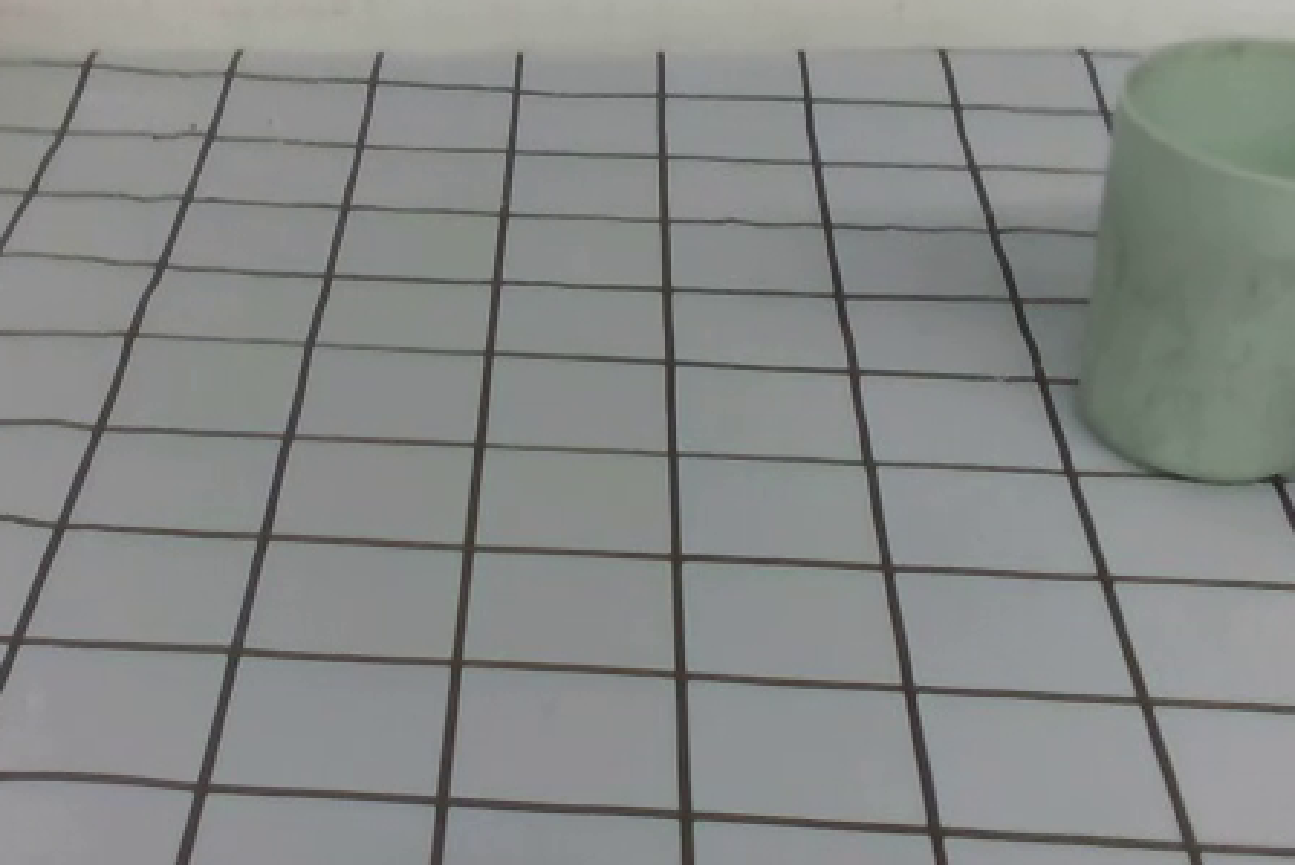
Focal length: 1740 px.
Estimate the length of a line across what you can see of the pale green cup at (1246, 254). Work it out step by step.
True size ≈ 9.8 cm
Edges: (1215, 480), (1277, 42)
Apparent size = sqrt((1277 - 1215)^2 + (480 - 42)^2) = 442 px
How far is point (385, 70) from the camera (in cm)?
53.1
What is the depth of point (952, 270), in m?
0.454
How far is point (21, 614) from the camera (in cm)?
35.1
